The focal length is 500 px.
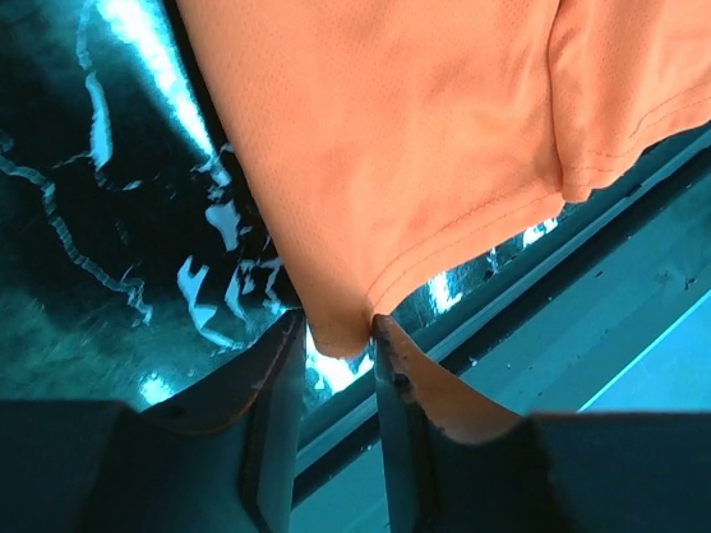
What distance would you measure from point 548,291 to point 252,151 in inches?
7.05

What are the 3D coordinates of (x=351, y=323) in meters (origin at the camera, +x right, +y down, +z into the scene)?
(-0.001, 0.017, 0.154)

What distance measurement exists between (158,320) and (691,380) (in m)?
0.470

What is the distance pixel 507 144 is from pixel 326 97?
7.1 centimetres

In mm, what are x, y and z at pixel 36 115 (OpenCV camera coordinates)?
(-64, -30, 97)

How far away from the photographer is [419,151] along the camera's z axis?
148 millimetres

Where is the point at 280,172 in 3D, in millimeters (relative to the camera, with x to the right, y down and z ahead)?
(-19, -24, 124)

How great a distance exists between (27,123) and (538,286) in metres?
0.217

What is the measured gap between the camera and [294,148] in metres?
0.124

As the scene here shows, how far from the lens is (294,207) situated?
13.0cm

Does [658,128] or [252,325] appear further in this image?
[658,128]

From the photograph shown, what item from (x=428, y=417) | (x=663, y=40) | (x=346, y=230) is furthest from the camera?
(x=663, y=40)

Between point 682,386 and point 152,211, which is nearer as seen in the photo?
point 152,211

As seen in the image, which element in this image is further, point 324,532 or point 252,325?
point 324,532

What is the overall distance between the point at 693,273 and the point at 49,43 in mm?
360

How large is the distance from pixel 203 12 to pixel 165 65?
1.5 cm

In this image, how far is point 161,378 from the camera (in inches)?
5.62

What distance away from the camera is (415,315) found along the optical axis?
19.3cm

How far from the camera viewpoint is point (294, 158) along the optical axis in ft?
0.409

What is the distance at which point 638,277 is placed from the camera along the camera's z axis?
28.3 cm

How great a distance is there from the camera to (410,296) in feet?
0.607

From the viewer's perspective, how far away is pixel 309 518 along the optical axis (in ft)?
0.715

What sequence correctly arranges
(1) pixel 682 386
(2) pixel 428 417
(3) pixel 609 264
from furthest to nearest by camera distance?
(1) pixel 682 386, (3) pixel 609 264, (2) pixel 428 417
